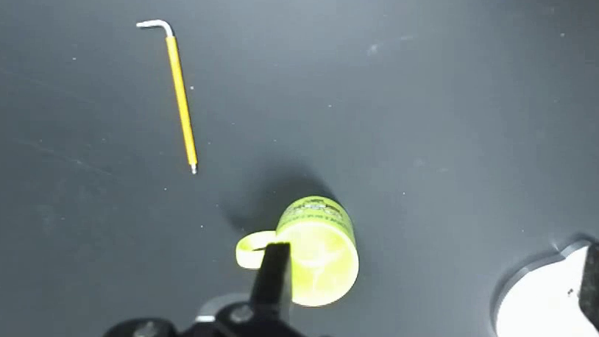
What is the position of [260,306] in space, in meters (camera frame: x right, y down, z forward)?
(-0.009, 0.030, 0.118)

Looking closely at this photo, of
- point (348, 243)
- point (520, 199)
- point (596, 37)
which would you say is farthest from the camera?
point (520, 199)

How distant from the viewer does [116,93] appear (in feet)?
1.911

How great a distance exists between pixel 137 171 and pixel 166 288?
141 millimetres

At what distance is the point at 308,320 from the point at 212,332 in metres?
0.544

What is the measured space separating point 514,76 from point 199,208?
1.209 ft

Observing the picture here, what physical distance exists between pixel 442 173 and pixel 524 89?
0.122 metres

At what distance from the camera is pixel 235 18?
560mm

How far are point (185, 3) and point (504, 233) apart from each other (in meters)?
0.422

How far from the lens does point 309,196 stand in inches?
23.31

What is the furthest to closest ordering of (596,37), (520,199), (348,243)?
(520,199) > (596,37) > (348,243)

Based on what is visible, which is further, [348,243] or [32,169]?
[32,169]

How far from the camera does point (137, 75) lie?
0.577 metres

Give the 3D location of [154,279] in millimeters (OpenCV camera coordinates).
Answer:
(-166, 129, 630)

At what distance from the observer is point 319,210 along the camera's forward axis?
0.539 metres

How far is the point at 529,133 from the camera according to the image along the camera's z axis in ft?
1.871

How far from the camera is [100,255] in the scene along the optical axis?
62.7 centimetres

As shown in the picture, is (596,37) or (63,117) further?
(63,117)

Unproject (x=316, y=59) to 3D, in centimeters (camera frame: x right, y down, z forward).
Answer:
(1.9, -11.2, 56.4)

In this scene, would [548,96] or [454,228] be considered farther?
[454,228]

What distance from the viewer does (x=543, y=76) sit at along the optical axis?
556 mm

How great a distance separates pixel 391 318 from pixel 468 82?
28.5cm

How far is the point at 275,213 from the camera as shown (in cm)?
60.4
